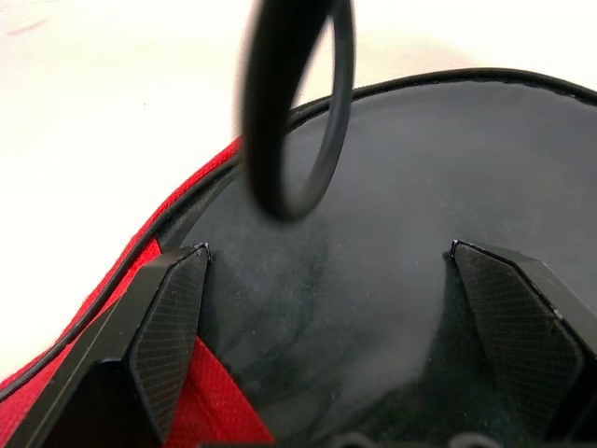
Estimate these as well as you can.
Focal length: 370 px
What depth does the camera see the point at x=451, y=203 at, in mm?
115 millimetres
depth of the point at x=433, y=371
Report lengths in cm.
9.0 centimetres
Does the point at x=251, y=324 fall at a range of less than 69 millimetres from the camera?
No
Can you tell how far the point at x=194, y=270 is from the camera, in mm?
91 millimetres
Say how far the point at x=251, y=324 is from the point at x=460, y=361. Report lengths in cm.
5.3 centimetres
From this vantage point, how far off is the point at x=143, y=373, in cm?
6.2 centimetres
